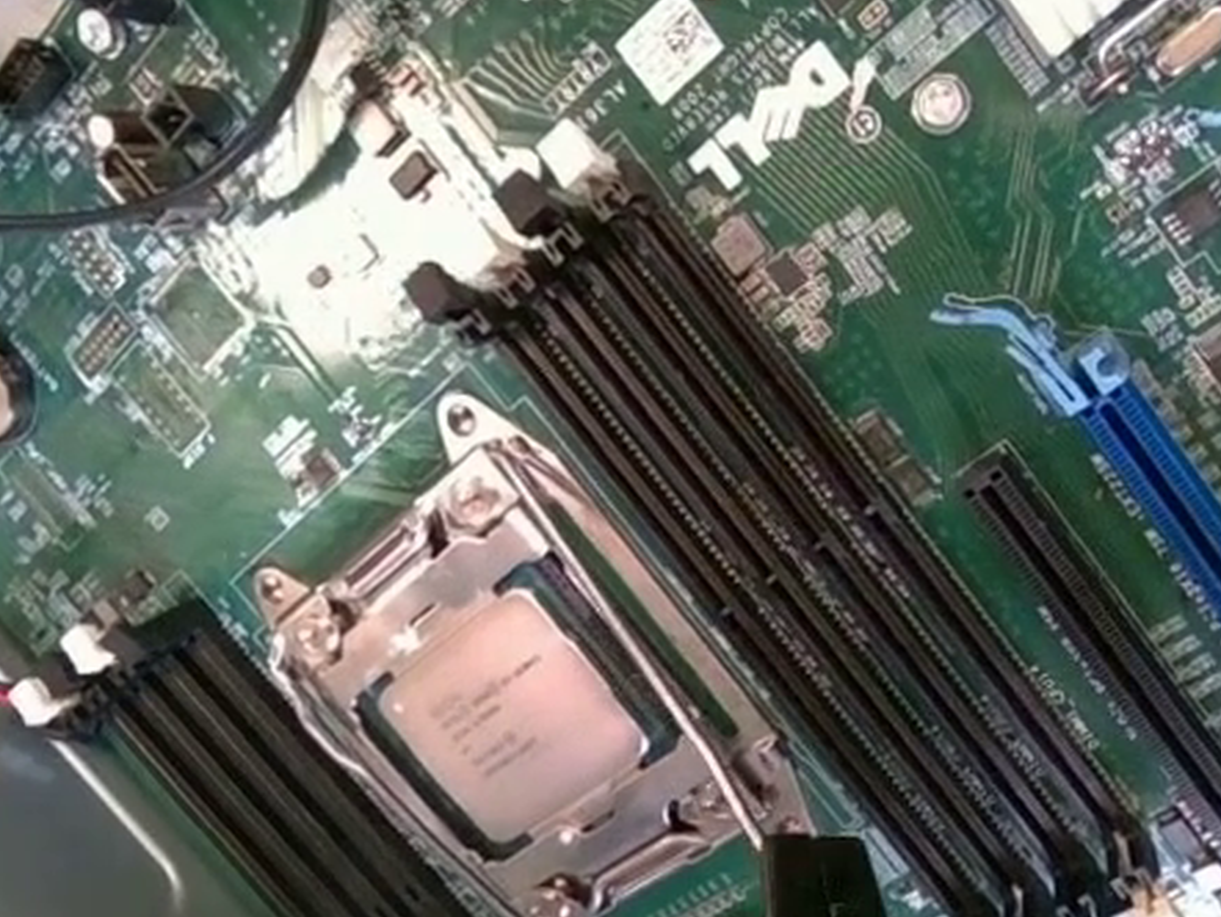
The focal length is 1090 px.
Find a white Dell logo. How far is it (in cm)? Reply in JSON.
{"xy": [816, 81], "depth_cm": 16.2}
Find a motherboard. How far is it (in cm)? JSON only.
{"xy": [968, 385], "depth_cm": 17.1}
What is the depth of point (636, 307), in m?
0.174
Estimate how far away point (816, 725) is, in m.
0.191
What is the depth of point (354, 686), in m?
0.209
